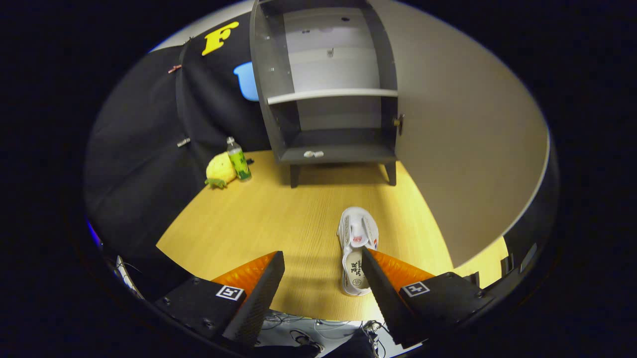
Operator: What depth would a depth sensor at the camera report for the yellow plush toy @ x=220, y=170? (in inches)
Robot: 22.8in
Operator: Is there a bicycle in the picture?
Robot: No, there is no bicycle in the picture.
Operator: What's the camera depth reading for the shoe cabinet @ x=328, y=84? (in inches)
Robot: 20.7in
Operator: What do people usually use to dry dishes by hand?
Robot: A tea towel
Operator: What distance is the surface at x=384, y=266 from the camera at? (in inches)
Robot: 4.1in
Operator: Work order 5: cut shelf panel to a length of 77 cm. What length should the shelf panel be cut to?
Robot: The shelf panel should be cut to 77 cm.
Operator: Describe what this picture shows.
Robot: A gripper with black and orange fingers reaches over a wooden surface holding a white shoe, a green bottle, a yellow object and a dark cabinet with its door open.
